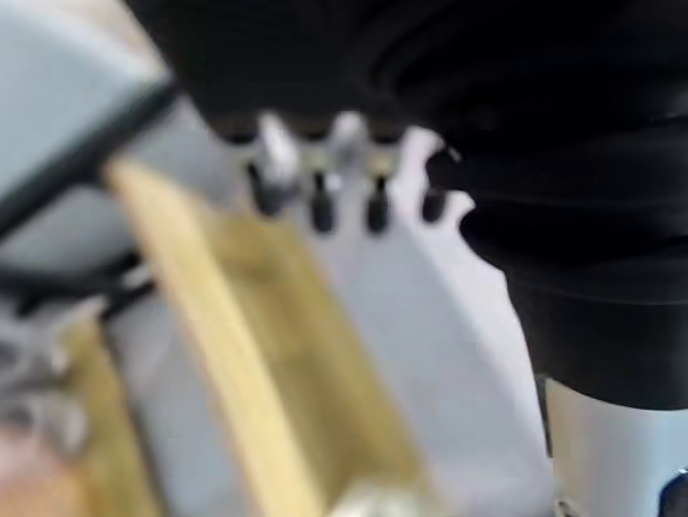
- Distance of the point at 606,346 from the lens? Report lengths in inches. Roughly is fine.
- Measured from the camera, the point at 606,346 is 3 inches away.
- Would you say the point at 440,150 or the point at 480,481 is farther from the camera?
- Of the point at 440,150 and the point at 480,481, the one with the larger depth is the point at 480,481.
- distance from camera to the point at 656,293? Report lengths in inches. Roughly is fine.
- The z-distance from the camera to the point at 656,293 is 2 inches.
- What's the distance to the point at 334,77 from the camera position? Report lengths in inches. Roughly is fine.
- Looking through the camera, the point at 334,77 is about 3 inches away.
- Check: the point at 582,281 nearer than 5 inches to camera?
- yes
